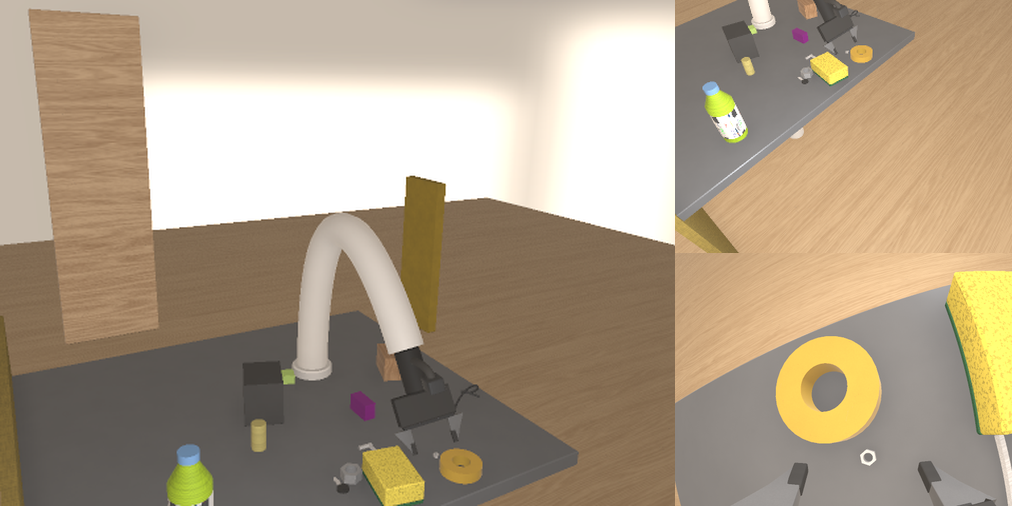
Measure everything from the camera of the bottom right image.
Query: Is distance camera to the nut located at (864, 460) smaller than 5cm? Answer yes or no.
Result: no
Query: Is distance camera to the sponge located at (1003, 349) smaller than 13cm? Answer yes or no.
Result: yes
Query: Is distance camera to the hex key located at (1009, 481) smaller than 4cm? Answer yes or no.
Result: no
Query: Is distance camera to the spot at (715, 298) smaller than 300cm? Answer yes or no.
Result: yes
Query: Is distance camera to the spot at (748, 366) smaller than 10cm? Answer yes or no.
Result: no
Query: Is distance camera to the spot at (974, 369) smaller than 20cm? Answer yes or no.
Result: yes
